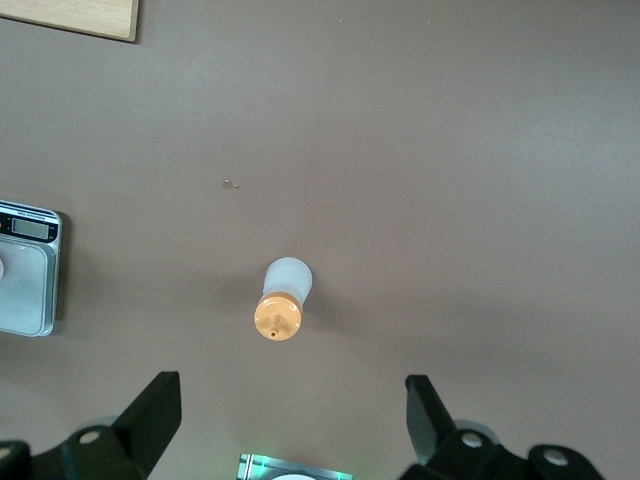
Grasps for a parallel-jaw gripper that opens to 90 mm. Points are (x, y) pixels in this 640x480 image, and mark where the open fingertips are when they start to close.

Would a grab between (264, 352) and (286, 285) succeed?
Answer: Yes

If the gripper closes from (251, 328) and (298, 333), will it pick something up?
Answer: Yes

